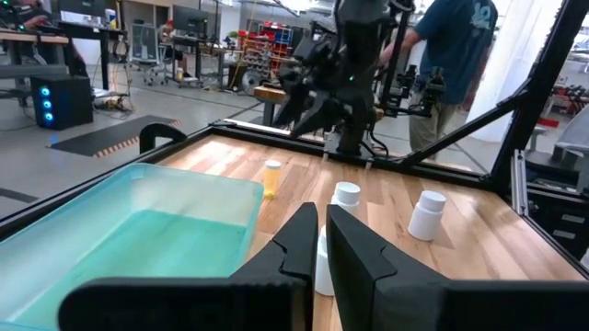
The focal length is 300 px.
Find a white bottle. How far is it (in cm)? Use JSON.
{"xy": [426, 217], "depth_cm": 45.5}
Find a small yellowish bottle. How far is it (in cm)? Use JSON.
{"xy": [272, 165], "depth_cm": 52.9}
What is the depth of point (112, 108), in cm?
380.7
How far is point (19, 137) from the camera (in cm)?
266.7
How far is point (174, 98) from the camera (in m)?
4.695
